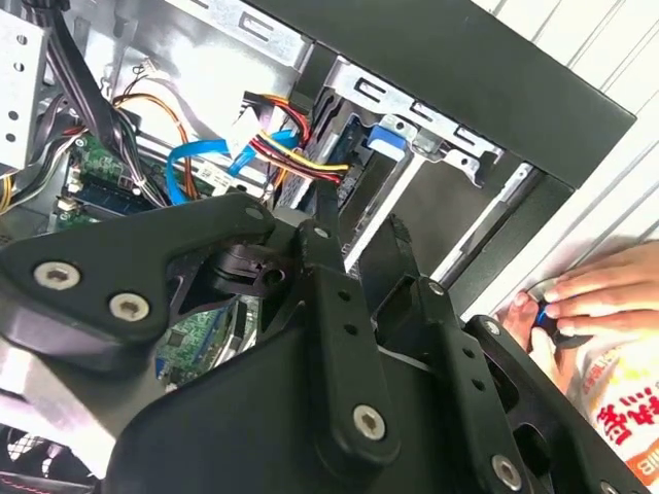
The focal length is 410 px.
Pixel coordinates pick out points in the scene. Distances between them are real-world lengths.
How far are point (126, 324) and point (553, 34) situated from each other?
36.2cm

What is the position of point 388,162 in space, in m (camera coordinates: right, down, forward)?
(0.028, -0.039, 0.190)

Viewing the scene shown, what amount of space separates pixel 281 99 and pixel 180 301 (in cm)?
14.5

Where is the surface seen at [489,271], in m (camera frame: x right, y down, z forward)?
(0.080, 0.013, 0.202)

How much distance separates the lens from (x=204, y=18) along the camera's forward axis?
139 millimetres

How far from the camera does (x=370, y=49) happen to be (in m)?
0.14

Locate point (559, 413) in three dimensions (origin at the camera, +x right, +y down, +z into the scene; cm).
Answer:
(5.2, 3.8, 9.1)

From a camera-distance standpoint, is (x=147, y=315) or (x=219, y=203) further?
(x=219, y=203)

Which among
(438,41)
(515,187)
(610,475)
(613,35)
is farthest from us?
(613,35)

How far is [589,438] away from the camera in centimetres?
8.6

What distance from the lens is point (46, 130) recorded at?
0.23m

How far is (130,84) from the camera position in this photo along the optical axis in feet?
0.96

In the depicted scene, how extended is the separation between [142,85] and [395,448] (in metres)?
0.32

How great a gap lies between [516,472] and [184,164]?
287 mm

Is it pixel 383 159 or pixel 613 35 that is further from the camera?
pixel 613 35

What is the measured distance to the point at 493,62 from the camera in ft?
0.49

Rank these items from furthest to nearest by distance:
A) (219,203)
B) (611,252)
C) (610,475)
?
(611,252) → (219,203) → (610,475)

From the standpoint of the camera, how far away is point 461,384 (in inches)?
3.18

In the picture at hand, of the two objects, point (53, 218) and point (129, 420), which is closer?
point (129, 420)

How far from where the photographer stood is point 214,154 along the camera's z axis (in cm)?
31.1

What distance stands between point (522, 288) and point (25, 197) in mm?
480

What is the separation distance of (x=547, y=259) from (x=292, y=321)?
1.350 feet

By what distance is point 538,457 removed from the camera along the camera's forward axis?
0.294 ft
